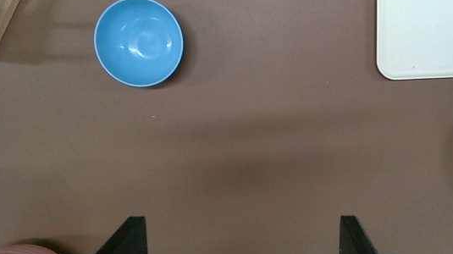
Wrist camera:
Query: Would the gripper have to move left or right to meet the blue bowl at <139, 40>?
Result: left
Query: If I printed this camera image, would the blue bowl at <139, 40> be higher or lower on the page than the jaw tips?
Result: higher
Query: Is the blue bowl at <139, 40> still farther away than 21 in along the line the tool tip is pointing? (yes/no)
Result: no
